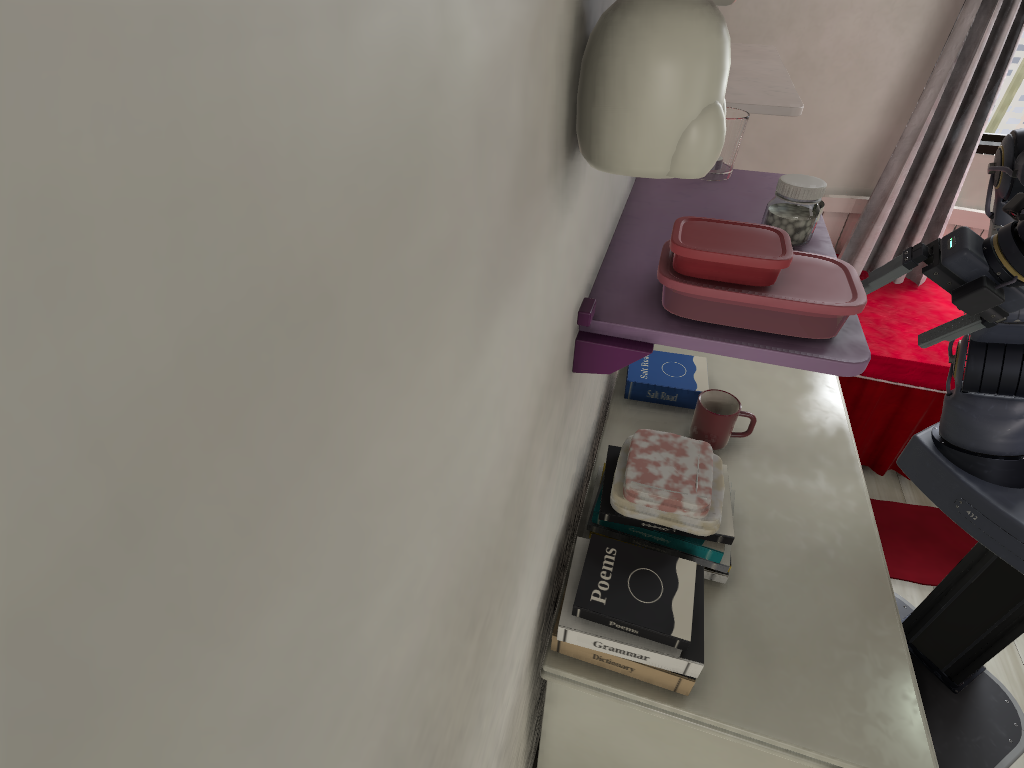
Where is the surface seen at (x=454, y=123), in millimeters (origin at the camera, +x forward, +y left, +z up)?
(167, 18, 81)

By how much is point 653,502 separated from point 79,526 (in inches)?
30.77

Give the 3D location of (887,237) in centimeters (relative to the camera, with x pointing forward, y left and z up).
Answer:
(229.2, -159.6, 62.2)

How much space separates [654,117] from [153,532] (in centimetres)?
29.8

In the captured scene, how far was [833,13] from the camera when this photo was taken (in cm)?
213.7

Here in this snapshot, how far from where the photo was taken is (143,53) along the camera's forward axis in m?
0.071

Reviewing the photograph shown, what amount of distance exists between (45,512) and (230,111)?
0.064 metres

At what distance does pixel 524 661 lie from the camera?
0.685m

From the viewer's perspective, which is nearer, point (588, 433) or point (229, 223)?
point (229, 223)

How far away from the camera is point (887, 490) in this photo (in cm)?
217.4

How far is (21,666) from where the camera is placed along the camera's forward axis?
71mm

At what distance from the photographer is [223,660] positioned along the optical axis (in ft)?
0.363

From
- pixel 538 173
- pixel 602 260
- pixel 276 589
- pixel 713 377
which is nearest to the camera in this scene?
pixel 276 589

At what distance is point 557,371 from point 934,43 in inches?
103.93

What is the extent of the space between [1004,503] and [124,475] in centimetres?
121.0

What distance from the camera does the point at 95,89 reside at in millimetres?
66

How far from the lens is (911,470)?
3.378 ft

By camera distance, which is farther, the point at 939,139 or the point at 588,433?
the point at 939,139

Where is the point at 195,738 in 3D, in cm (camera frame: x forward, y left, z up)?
(10.7, 6.3, -7.0)

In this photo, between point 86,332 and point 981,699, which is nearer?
point 86,332

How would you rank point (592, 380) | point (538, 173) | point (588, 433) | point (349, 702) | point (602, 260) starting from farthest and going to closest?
1. point (588, 433)
2. point (592, 380)
3. point (602, 260)
4. point (538, 173)
5. point (349, 702)

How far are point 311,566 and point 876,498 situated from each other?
2.536 meters

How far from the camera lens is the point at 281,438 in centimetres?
11.5
